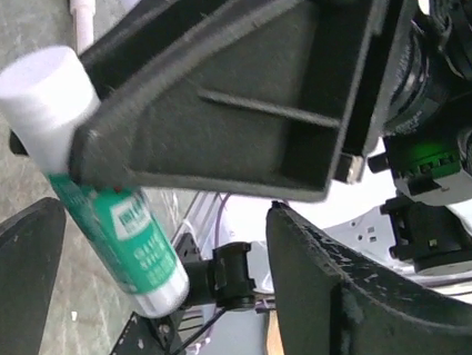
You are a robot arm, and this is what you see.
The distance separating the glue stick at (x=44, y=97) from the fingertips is 65 millimetres.
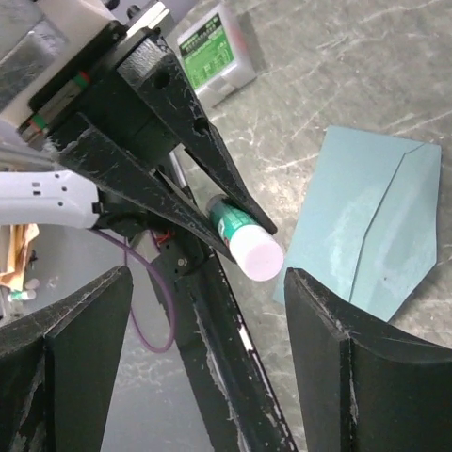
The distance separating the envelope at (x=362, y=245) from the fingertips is 334 millimetres.
